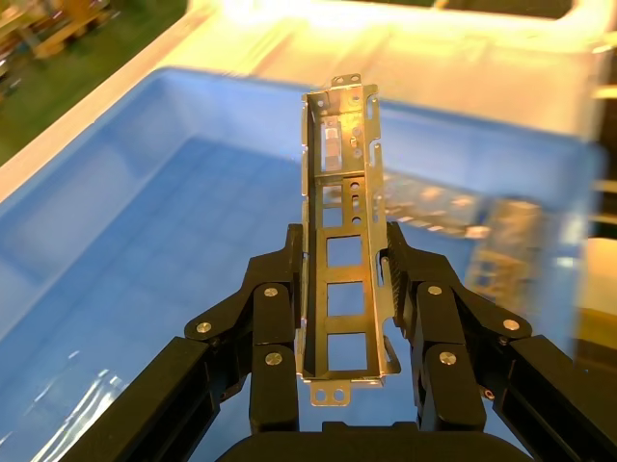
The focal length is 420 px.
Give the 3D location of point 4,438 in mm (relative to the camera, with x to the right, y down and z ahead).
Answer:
(-190, 130, 263)

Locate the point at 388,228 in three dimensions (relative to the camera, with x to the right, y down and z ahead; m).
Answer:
(0.030, -0.001, 0.158)

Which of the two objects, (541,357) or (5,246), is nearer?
(541,357)

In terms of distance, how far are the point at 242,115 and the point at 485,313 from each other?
0.997 ft

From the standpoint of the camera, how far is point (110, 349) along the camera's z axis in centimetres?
28.9

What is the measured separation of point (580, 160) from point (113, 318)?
0.325 meters

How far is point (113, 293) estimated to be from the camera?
0.318 meters

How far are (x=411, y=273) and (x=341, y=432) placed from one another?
6.6cm

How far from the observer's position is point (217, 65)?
1.649 ft

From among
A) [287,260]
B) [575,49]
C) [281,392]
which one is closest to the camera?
[281,392]

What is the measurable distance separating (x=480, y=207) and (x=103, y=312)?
0.928ft

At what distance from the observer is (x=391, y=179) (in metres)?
0.323

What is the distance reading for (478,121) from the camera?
10.64 inches

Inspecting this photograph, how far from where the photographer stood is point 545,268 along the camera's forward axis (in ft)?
0.844

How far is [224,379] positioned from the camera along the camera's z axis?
110 mm

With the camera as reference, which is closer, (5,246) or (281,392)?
(281,392)

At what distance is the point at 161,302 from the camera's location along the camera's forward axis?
0.305 meters

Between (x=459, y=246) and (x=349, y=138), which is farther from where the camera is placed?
(x=459, y=246)

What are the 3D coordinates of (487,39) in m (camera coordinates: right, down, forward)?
(0.194, -0.207, 0.448)

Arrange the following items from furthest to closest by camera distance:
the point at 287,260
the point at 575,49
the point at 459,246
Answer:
the point at 575,49, the point at 459,246, the point at 287,260

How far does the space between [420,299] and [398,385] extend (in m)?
0.148

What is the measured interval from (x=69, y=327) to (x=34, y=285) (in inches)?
1.92

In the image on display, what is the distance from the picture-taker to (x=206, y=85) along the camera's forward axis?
0.359m
